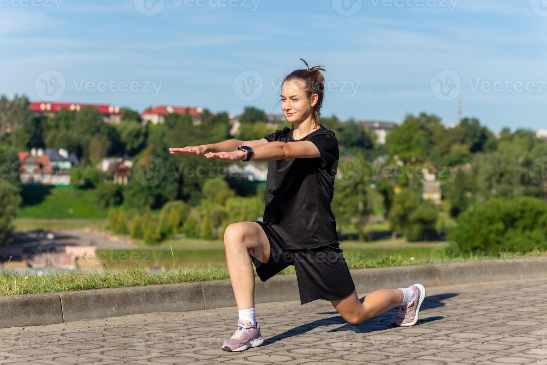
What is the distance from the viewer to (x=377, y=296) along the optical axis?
17.3 ft

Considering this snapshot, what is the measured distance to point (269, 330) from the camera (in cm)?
545

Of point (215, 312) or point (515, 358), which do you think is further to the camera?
point (215, 312)

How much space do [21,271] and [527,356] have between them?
501 cm

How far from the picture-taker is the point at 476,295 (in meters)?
7.29

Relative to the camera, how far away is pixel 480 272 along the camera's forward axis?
8.34 meters

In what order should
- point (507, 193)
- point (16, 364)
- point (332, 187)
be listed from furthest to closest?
1. point (507, 193)
2. point (332, 187)
3. point (16, 364)

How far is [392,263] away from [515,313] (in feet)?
7.38

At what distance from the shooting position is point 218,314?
6188mm

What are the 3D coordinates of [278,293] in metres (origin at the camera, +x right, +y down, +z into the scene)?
(0.05, 1.10, 6.92)

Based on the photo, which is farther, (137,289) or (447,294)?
(447,294)

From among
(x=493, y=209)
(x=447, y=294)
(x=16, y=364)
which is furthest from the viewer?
(x=493, y=209)

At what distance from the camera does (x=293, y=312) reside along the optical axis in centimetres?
637

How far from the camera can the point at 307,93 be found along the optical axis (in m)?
4.91

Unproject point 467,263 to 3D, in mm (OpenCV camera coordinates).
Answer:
(2306, 966, 8297)

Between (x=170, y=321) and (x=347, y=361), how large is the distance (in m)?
1.93

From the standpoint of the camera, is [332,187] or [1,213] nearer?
[332,187]

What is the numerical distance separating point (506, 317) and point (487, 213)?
36.6 meters

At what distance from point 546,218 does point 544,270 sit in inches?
1153

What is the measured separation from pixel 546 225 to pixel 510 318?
3245 centimetres

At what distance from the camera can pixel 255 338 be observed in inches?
190

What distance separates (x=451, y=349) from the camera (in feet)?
15.4

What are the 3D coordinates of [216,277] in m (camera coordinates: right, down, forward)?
(-0.57, 0.94, 6.90)
